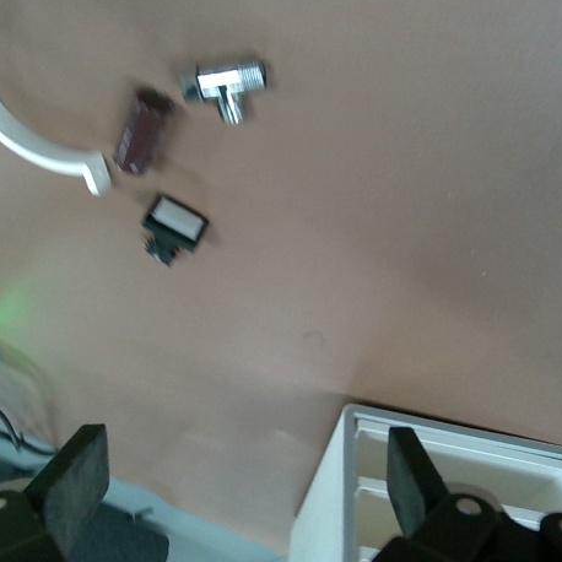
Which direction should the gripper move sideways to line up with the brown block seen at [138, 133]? left
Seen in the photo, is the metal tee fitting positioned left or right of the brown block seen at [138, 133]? right
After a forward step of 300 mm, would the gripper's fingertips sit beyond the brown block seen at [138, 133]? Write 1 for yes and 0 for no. 1
